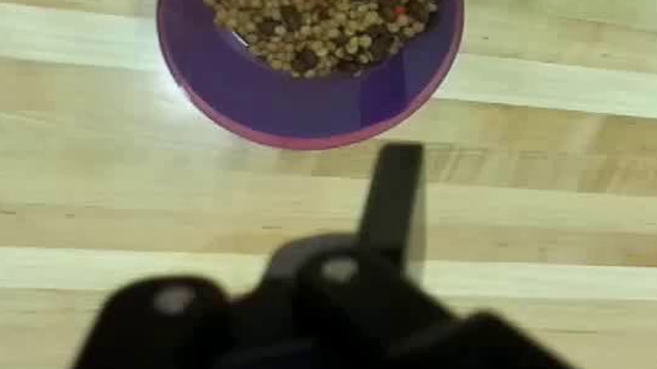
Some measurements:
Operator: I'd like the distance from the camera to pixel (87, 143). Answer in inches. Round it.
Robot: Approx. 17 inches.
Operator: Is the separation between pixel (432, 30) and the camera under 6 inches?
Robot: No.
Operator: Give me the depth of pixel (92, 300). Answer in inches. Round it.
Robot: Approx. 20 inches.
